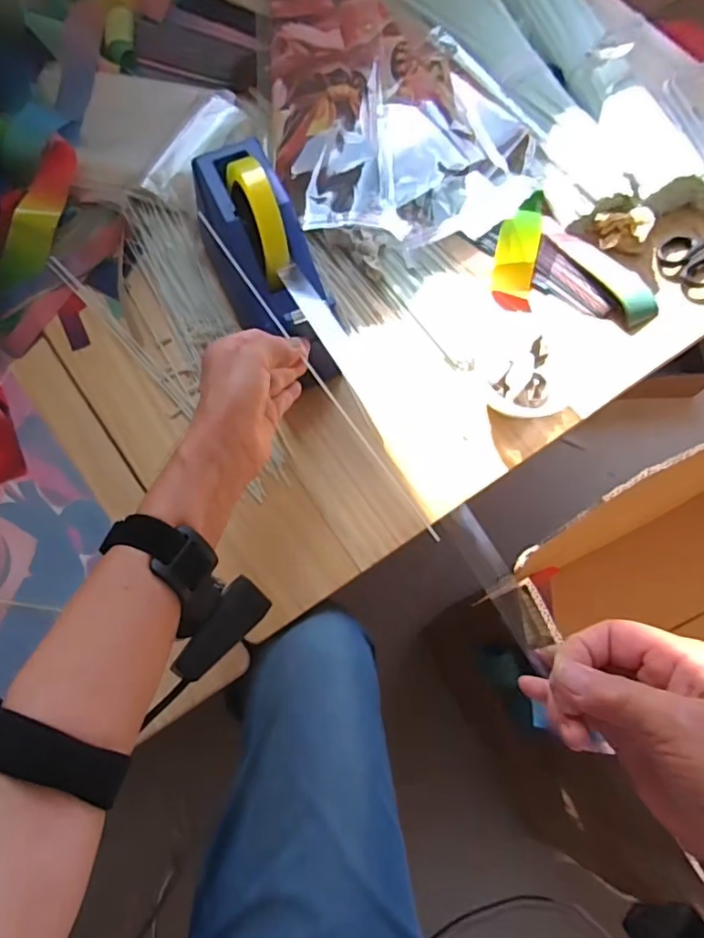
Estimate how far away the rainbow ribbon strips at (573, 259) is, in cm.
54.1
